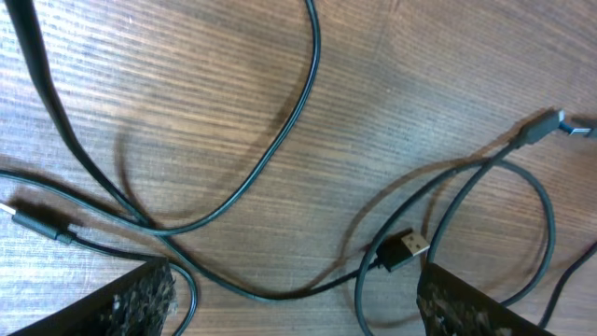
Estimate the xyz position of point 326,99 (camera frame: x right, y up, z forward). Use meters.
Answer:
(0.012, 0.032, 0.141)

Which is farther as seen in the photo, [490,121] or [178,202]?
[490,121]

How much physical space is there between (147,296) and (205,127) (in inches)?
2.77

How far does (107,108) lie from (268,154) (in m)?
0.07

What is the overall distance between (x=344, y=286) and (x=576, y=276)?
222mm

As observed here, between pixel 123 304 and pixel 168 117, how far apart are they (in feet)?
0.25

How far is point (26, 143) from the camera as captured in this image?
0.11 metres

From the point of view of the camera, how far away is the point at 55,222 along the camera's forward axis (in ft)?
0.40

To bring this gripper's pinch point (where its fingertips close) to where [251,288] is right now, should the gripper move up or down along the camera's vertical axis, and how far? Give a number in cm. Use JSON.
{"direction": "down", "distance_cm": 2.9}

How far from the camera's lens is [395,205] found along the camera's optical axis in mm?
171

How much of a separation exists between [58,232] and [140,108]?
0.191 feet

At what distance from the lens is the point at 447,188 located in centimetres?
17.9

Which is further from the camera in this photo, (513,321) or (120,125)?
(120,125)

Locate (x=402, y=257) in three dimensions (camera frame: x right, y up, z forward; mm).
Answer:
(58, -50, 170)

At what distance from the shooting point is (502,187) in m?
0.19

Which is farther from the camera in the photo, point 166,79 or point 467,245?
point 467,245

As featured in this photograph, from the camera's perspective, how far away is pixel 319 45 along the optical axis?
0.13 m

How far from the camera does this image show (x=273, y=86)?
132 millimetres

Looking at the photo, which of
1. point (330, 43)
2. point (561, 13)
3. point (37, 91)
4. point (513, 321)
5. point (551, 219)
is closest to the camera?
point (513, 321)

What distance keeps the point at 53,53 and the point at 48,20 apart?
0.42 inches

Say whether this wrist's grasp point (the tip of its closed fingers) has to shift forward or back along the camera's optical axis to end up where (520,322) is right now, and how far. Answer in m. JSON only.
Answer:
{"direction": "back", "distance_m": 0.035}

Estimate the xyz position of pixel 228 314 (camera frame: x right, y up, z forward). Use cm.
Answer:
(-3.8, -7.7, 16.0)

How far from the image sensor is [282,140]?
13.7cm

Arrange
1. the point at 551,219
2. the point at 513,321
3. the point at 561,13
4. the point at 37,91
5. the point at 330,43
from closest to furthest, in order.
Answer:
the point at 513,321 → the point at 37,91 → the point at 330,43 → the point at 561,13 → the point at 551,219

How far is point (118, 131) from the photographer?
0.12 m

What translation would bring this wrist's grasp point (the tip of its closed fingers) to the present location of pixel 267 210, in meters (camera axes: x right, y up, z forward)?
(-0.015, 0.013, 0.053)

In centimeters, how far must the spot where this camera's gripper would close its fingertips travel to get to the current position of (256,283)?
7.2
